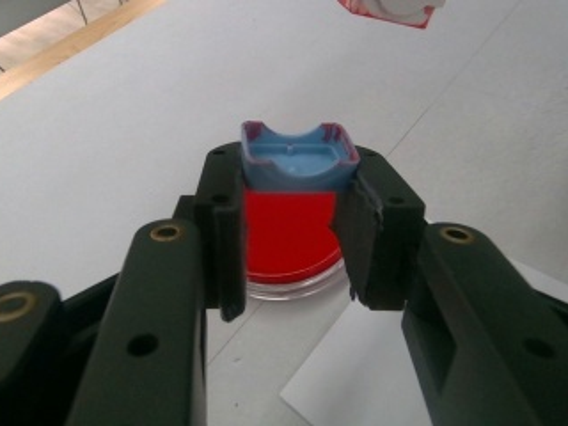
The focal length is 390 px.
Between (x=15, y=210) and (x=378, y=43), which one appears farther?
(x=378, y=43)

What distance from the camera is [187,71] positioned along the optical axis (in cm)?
29.6

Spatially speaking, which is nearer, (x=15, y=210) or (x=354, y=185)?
(x=354, y=185)

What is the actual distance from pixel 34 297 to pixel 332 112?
0.213 m

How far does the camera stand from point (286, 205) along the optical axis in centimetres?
18.7

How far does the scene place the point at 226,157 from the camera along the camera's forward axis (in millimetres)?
106

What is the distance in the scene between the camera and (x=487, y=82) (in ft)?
0.801

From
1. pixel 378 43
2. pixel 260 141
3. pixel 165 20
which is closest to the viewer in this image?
pixel 260 141

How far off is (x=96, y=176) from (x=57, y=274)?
6.9 centimetres

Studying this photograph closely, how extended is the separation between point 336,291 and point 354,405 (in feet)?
0.150

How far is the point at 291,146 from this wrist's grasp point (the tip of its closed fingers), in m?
0.017

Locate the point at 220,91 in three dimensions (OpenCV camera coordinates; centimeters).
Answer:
(-4.6, -8.7, 27.5)

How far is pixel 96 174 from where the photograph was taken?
0.236 m

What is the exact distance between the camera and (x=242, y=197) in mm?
89

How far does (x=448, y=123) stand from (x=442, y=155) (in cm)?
2.6

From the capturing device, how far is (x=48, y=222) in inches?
8.48

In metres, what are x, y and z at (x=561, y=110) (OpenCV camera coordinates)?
(0.154, -0.057, 0.221)

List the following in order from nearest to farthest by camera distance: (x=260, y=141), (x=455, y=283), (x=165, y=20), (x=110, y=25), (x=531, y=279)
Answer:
(x=455, y=283) → (x=260, y=141) → (x=531, y=279) → (x=165, y=20) → (x=110, y=25)

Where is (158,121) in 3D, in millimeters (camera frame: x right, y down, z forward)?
(-87, -63, 262)

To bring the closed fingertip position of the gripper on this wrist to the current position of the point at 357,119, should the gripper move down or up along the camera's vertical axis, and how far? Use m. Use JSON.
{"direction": "up", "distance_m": 0.052}

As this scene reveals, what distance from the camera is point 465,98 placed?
237mm

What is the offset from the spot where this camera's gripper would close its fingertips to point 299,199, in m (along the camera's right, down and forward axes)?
(0.008, -0.002, 0.080)

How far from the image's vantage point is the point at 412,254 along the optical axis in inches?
3.34

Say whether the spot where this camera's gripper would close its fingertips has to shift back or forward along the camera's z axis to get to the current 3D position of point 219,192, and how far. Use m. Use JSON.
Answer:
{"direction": "back", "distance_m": 0.021}

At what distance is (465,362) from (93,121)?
0.934 feet

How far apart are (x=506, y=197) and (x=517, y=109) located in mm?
69

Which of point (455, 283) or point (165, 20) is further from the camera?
point (165, 20)
